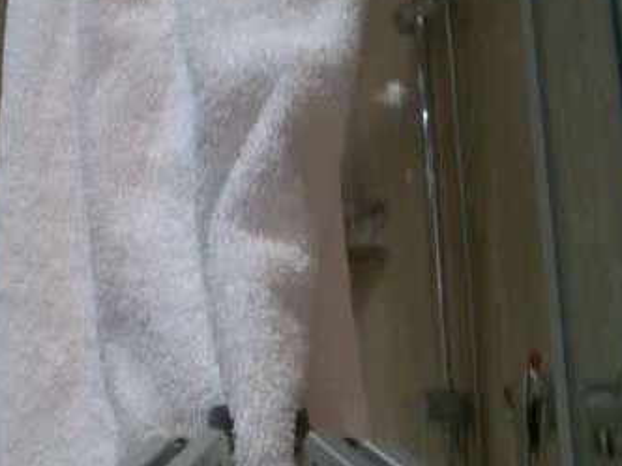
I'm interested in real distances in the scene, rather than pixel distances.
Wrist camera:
**Question:** Kindly provide the distance between the point at <396, 277> and the point at <422, 160>. Roughly is fine.
**Answer:** About 19 cm.

**Question:** How far does the point at <518, 210> lie from the point of view of this shot? Roughly is fine.
**Answer:** About 104 cm.

**Question:** distance the point at <518, 210> and the point at <439, 189>
Roughly is fine.
**Answer:** About 18 cm.

**Question:** Depth estimate for the point at <439, 189>, please. Roughly is fine.
**Answer:** About 119 cm.

**Question:** Can you tell how far the point at <394, 322> is from the camera? Roughly is fine.
**Answer:** About 128 cm.

**Question:** Is the point at <501, 270> farther from the camera than the point at <396, 277>, or is it the other way around?
**Answer:** The point at <396, 277>.

